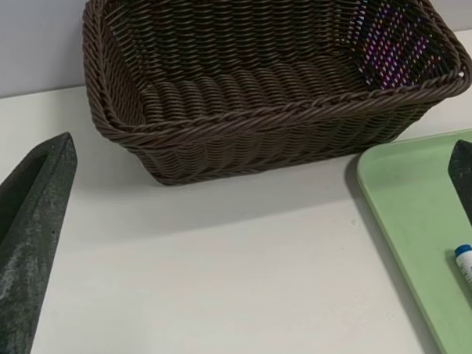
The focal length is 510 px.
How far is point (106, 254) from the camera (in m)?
0.404
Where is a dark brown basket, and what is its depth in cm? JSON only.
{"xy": [270, 64], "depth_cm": 53.9}
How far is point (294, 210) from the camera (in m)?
0.425
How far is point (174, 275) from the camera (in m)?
0.389
